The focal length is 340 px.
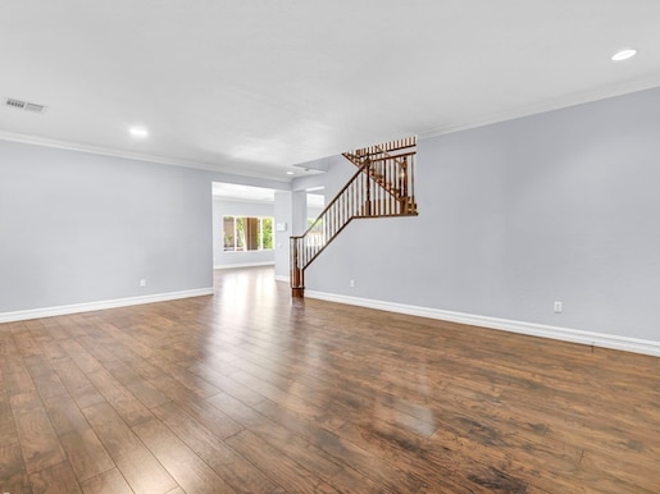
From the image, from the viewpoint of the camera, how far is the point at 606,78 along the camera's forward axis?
3.13 meters

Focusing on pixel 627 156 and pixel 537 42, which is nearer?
pixel 537 42

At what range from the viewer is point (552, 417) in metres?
2.18

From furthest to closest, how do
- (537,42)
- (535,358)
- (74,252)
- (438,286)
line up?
1. (74,252)
2. (438,286)
3. (535,358)
4. (537,42)

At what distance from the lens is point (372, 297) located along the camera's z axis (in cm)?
574

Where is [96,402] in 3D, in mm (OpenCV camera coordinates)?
(-1736, 1165, 2642)

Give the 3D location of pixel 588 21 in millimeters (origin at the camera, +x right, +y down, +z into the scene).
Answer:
(1871, -1631, 2281)

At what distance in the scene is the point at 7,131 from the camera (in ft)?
16.3

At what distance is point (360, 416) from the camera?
2.28 meters

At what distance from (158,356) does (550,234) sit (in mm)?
4543

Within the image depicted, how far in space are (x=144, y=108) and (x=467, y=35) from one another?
3.57 metres

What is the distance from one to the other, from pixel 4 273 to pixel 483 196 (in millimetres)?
6817

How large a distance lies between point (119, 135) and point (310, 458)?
525 centimetres

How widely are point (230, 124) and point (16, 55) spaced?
83.0 inches

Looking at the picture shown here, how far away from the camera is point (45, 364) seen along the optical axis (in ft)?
11.4

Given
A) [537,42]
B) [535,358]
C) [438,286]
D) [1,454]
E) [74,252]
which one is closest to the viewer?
[1,454]

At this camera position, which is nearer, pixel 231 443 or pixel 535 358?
pixel 231 443

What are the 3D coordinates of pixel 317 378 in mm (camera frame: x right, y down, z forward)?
(-99, 1132, 2924)

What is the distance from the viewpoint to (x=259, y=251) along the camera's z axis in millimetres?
13646

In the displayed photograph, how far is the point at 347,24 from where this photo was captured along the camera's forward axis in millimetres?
2396

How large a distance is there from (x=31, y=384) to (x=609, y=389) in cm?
474

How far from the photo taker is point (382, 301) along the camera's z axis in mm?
5564
